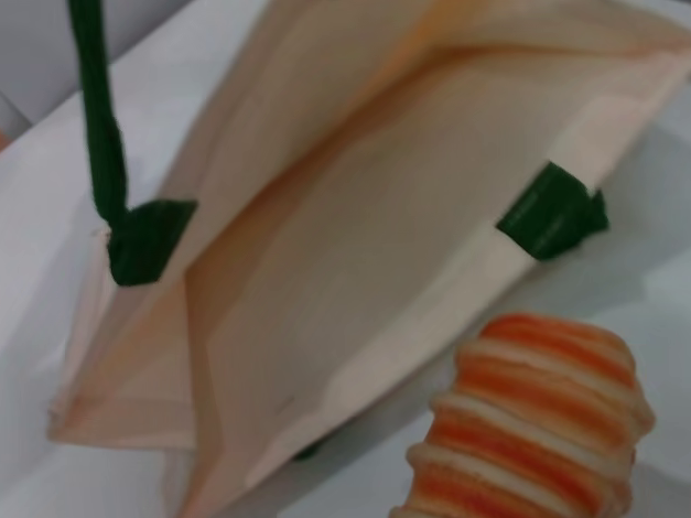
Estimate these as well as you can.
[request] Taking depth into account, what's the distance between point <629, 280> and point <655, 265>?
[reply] 1.4cm
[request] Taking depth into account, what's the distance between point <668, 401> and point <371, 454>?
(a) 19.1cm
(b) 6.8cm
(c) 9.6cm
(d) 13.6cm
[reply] d
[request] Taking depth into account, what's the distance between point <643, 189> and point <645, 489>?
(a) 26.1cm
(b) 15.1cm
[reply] b
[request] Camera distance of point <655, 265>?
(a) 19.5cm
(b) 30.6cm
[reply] b
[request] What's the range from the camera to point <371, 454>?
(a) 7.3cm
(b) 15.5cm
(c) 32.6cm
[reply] c
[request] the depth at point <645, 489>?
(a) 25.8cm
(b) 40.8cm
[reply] a
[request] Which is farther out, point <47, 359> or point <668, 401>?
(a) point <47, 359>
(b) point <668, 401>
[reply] a
